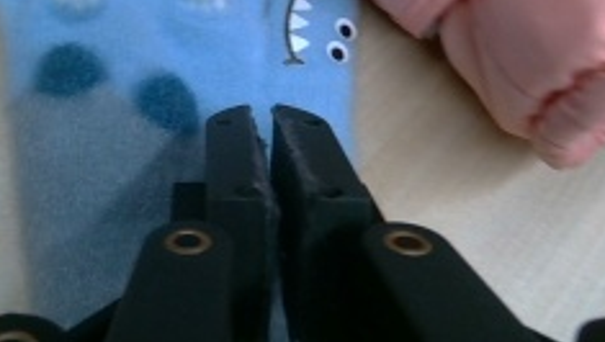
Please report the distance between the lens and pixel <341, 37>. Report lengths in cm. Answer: 13.2 centimetres
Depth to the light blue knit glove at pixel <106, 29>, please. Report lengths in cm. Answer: 9.8 centimetres
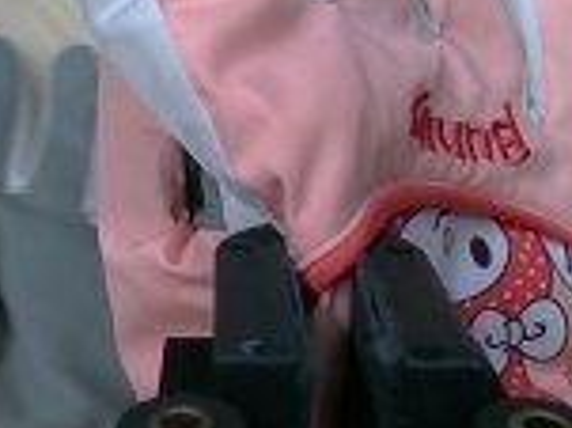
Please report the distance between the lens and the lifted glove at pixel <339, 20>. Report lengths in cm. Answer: 11.3 centimetres
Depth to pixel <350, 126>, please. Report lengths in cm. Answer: 10.5 centimetres
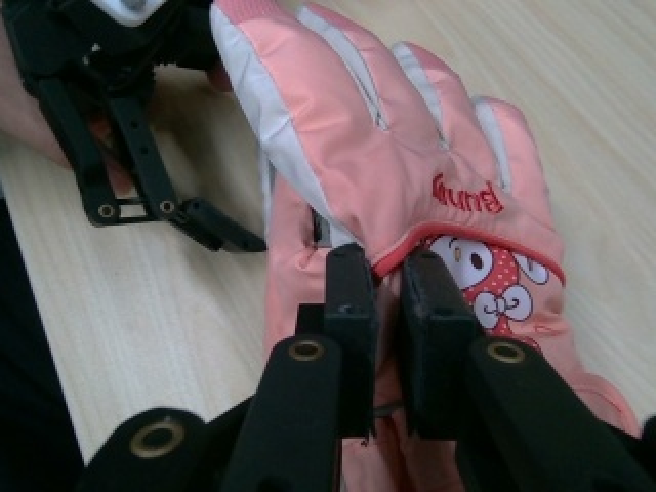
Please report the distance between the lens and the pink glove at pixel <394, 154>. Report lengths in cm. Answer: 10.7 centimetres
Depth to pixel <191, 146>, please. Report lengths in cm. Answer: 25.0 centimetres
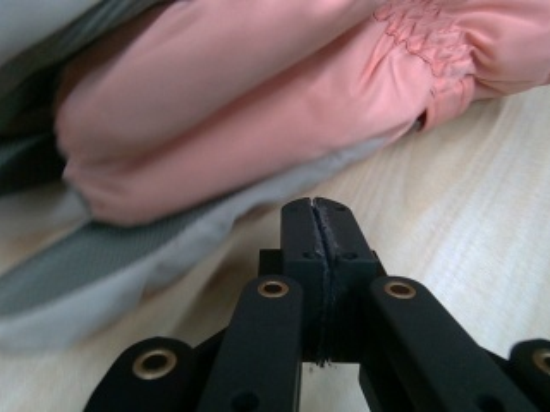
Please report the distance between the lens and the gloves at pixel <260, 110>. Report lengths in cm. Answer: 10.4 centimetres
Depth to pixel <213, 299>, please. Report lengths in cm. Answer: 11.9 centimetres
